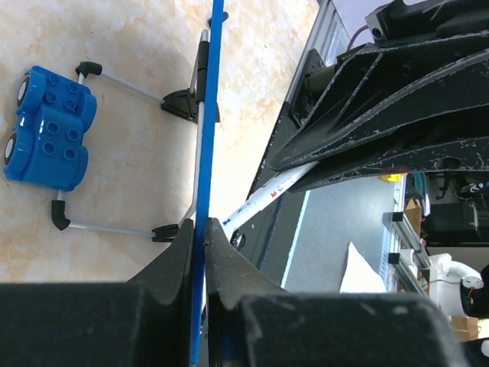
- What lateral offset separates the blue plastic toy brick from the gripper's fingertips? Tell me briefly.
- From here, 4.4 inches to the left.
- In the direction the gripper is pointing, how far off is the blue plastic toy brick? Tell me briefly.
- Estimated 3.5 inches.
